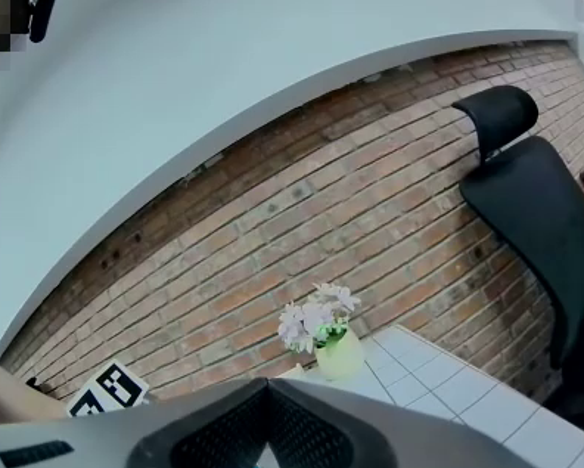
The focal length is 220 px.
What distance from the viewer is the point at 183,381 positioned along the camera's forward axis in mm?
573

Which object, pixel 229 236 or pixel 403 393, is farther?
pixel 229 236

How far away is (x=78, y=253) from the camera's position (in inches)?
23.39

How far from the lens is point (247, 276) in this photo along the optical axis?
0.625 meters

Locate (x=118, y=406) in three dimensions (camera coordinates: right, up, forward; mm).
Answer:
(-181, -177, 148)

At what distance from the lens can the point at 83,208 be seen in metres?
0.554

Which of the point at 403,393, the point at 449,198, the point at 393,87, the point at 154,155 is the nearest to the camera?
the point at 403,393

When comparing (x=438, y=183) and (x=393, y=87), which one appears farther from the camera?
(x=393, y=87)

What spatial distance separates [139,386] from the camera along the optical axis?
19.9 centimetres

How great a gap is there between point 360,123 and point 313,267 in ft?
1.577

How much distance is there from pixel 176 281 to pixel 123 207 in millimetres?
290

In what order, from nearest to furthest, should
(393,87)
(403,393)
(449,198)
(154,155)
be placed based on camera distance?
(403,393)
(154,155)
(449,198)
(393,87)

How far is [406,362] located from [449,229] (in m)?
0.436

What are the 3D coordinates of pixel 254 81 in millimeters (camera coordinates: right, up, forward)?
(-95, 432, 581)

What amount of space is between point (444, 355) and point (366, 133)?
63.1cm

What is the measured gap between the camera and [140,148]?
22.43 inches

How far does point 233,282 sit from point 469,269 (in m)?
0.708

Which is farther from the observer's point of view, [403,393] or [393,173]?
[393,173]

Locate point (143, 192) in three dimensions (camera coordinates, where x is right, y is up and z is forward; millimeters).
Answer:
(-442, 140, 595)

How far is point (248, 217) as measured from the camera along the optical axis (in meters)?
0.658

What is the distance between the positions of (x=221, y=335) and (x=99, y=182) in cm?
62.8

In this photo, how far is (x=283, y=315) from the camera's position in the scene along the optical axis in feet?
1.666

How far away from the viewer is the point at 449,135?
0.666 m
